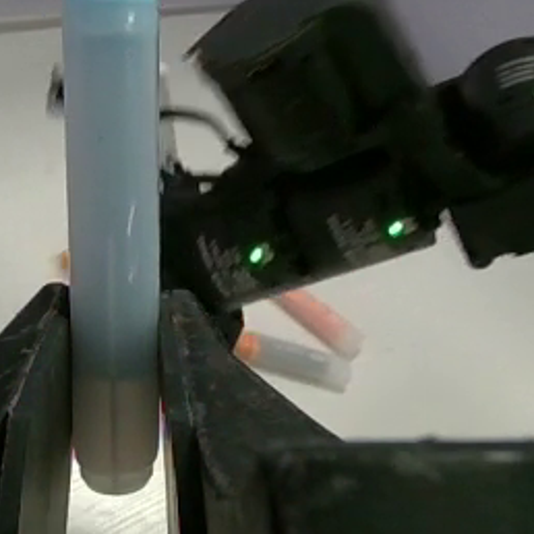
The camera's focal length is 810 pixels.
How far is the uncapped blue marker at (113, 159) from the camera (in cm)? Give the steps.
Physical span ~ 1.4 cm
Opposite edges: (67, 159), (158, 159)
Span in pixels = 158 - 67 = 91 px
Depth = focal length * physical span / span in pixels = 810 * 1.4 / 91 = 12.5 cm
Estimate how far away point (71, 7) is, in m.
0.115
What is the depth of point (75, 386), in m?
0.096
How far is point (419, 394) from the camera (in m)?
0.618
